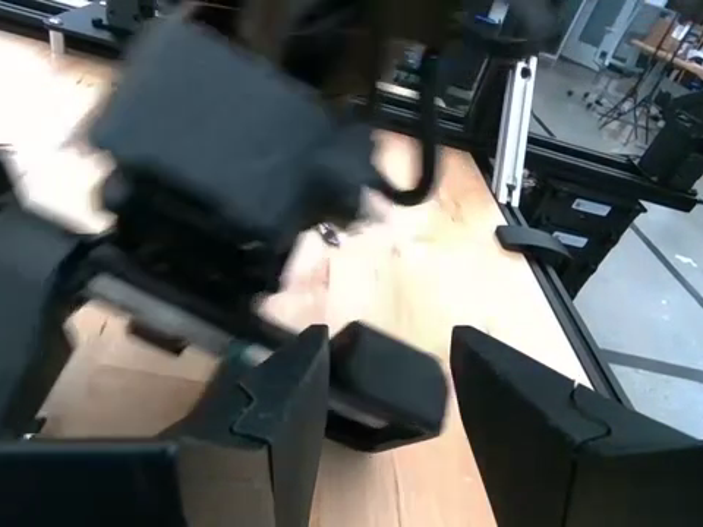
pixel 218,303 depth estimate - 148 millimeters
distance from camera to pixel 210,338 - 151 millimeters
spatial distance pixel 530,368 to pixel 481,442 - 19 millimeters
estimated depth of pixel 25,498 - 35 millimeters
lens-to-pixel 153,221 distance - 135 millimeters
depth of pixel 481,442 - 88 millimeters
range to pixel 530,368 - 80 millimeters
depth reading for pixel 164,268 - 143 millimeters
